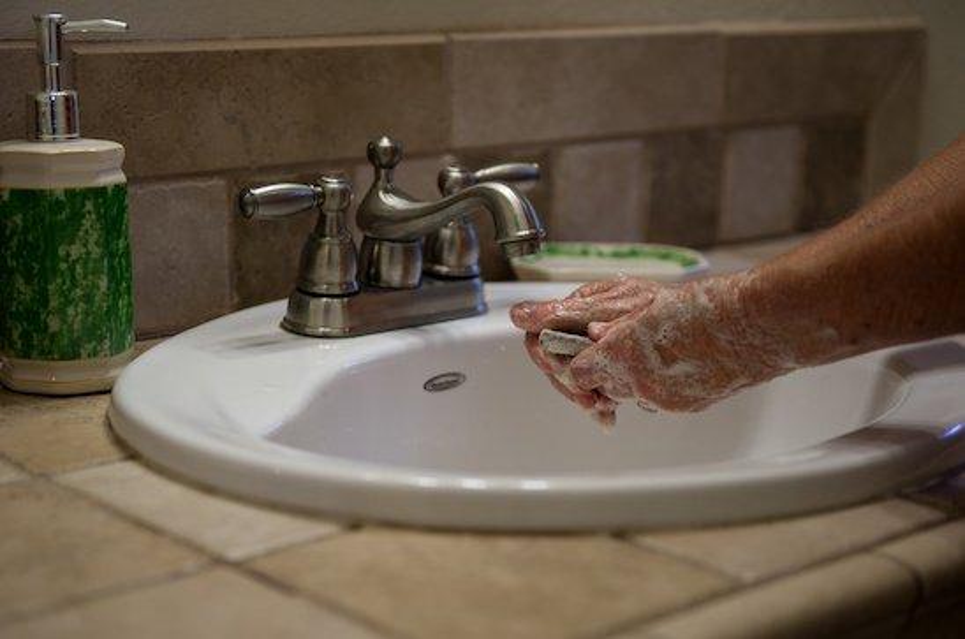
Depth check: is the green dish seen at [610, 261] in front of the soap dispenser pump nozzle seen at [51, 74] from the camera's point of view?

no

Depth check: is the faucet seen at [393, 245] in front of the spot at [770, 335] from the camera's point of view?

no

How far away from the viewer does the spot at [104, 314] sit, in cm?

116.1 cm

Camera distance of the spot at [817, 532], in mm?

995 mm

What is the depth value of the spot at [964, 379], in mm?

1178 mm

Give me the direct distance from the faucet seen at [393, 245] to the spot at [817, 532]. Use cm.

36.7 cm

